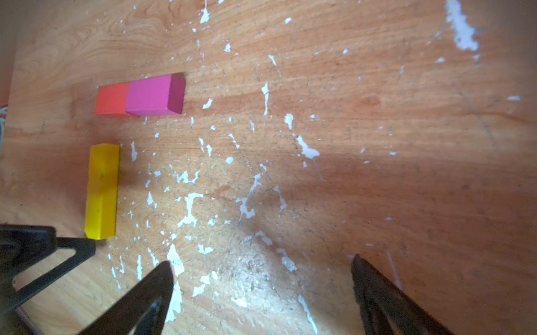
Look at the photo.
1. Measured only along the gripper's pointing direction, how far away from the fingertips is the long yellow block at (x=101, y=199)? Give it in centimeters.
9.2 centimeters.
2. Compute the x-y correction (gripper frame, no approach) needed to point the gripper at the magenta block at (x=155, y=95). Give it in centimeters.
Left 9.6 centimeters, then up 6.4 centimeters.
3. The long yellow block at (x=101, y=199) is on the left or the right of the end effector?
Left.
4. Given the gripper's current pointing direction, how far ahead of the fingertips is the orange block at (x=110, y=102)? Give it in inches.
5.5 inches.
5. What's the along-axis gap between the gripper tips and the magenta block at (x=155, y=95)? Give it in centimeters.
11.0 centimeters.
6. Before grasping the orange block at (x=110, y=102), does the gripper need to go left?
Yes.
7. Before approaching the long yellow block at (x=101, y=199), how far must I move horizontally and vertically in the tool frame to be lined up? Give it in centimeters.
Left 16.6 centimeters, then down 2.8 centimeters.
